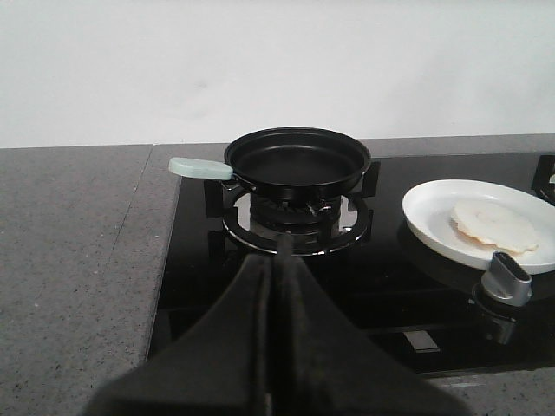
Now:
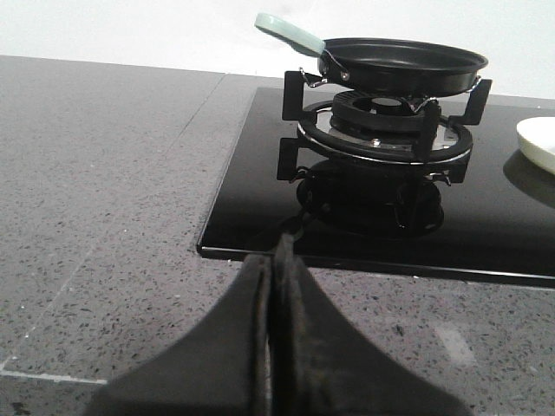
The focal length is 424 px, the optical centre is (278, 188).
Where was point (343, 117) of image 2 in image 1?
[260, 212]
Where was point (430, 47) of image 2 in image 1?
[328, 133]
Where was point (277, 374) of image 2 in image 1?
on the gripper
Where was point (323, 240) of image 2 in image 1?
hidden
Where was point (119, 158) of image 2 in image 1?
[60, 288]
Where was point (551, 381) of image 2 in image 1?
out of view
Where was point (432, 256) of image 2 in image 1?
hidden
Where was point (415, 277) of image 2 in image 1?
hidden
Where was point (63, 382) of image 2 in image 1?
out of view
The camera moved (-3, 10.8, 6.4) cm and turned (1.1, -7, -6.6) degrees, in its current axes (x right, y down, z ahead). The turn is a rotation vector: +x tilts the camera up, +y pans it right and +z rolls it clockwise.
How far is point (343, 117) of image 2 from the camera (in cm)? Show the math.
Match in image 1: (260, 212)
Lens distortion: small
Without the rotation = (260, 212) rotated by (-1.1, 7, 6.6) degrees = (309, 221)
Disparity in y = 221 - 117 = 104 px
Pixels from centre = 221 - 188 = 33 px
Depth = (focal length × move down - pixels from centre × move ahead) / disparity = (424 × 10.8 - 33 × 6.4) / 104 = (4579.2 - 211.2) / 104 = 4368 / 104 = 42.0 cm
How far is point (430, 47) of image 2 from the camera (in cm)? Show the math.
Match in image 1: (328, 133)
Lens distortion: small
Without the rotation = (328, 133) rotated by (-1.1, 7, 6.6) degrees = (387, 149)
Disparity in y = 149 - 47 = 102 px
Pixels from centre = 149 - 188 = -39 px
Depth = (focal length × move down - pixels from centre × move ahead) / disparity = (424 × 10.8 - (-39) × 6.4) / 102 = (4579.2 - (-249.6)) / 102 = 4828.8 / 102 = 47.3 cm
